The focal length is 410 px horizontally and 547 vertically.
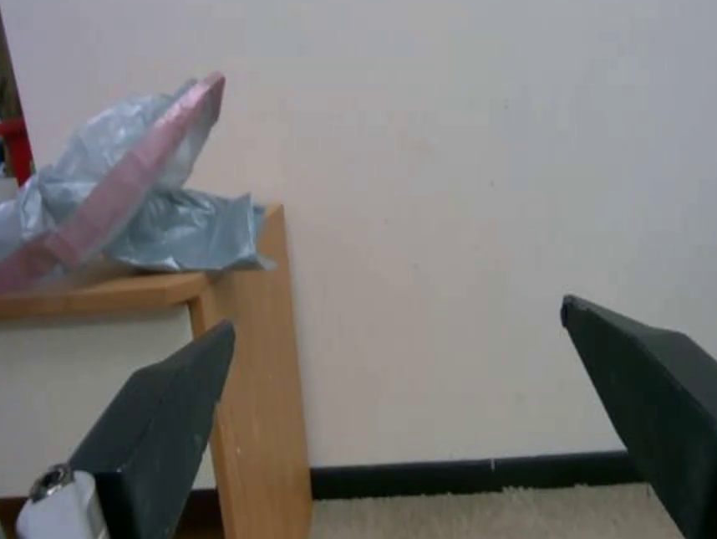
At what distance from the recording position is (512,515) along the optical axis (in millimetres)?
738

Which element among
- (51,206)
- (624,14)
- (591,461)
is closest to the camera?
(51,206)

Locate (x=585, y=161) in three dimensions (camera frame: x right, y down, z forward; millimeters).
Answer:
(381, -135, 669)

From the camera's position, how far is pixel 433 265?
71.9 centimetres

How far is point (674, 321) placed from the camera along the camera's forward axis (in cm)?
72.1

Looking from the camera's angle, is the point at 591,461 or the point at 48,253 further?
the point at 591,461

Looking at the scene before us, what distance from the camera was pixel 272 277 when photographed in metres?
0.624

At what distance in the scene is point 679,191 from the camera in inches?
26.49

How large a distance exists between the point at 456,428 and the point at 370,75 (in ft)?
1.705

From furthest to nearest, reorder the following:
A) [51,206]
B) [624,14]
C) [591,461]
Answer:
1. [591,461]
2. [624,14]
3. [51,206]

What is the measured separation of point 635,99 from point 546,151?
15.1 centimetres

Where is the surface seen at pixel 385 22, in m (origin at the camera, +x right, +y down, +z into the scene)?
(0.043, -0.289, 0.636)

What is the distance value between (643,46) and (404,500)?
2.383 feet

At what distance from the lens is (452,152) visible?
0.675m

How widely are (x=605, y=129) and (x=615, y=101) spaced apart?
34mm

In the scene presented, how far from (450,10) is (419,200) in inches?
8.90

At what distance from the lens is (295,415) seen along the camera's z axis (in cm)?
71.7

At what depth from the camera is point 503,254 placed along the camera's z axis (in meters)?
0.709

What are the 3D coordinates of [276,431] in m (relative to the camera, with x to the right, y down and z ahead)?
(-0.122, 0.181, 0.601)

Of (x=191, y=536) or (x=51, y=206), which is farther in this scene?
(x=191, y=536)

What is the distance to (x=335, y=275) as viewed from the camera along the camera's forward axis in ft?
2.395

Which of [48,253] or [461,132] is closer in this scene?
[48,253]

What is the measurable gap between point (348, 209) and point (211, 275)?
33.2 cm
